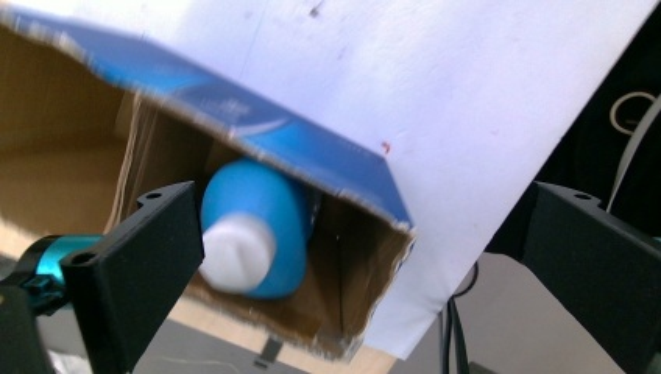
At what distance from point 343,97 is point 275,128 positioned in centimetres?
11.8

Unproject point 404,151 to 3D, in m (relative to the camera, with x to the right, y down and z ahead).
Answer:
(0.073, -0.035, 0.333)

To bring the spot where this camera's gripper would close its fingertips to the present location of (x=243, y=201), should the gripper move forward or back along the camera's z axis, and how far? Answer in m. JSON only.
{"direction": "forward", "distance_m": 0.048}

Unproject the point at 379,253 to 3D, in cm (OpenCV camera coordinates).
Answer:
(3.2, 4.3, 22.0)

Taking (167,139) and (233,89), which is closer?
(167,139)

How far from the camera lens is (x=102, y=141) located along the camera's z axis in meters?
0.311

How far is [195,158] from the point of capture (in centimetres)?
29.7

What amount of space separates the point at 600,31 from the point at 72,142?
46.6cm

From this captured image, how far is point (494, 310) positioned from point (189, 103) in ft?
4.153

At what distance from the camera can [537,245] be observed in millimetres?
94

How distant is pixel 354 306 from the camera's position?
0.730 feet

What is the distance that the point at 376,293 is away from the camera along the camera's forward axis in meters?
0.196

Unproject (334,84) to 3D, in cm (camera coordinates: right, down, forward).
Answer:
(0.3, -9.5, 31.5)

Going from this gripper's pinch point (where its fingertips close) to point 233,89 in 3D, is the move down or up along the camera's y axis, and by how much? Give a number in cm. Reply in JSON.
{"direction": "up", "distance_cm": 8.7}

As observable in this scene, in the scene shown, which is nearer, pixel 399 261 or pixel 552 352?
pixel 399 261

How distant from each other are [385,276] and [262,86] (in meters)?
0.215

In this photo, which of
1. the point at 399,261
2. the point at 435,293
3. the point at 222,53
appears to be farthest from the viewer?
the point at 435,293

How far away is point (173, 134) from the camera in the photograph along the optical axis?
0.231 meters

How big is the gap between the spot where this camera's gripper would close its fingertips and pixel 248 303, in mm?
128

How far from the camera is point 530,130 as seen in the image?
323 millimetres

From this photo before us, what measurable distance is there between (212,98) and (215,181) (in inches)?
2.54

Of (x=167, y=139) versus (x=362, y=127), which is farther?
(x=362, y=127)

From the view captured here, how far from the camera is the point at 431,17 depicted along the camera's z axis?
0.296 m

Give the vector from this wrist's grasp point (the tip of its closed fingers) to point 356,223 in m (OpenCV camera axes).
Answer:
(0.014, 0.027, 0.206)

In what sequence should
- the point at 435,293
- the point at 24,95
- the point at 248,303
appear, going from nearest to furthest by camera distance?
the point at 248,303 < the point at 24,95 < the point at 435,293

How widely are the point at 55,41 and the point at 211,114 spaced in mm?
77

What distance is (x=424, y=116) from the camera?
322 millimetres
